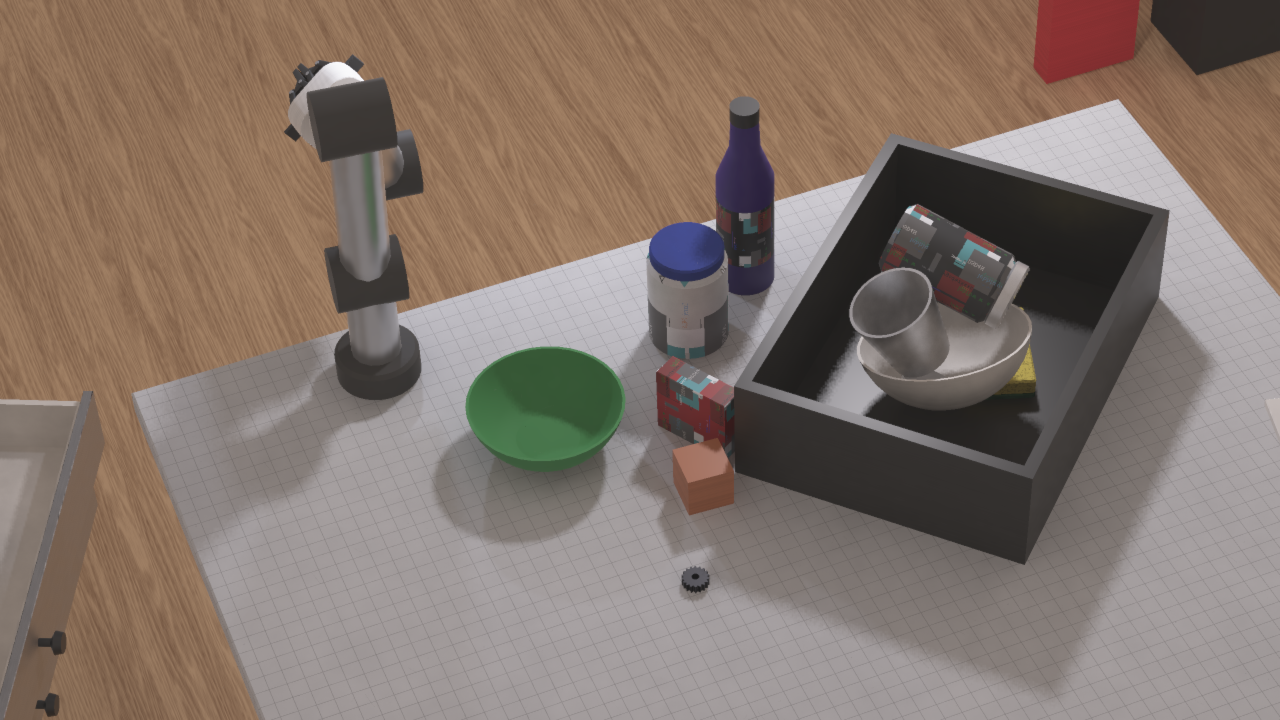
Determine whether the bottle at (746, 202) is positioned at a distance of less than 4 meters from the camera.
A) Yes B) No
A
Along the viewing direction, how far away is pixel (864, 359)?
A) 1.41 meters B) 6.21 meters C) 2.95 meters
C
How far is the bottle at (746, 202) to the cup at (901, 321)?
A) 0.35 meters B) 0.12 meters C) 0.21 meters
C
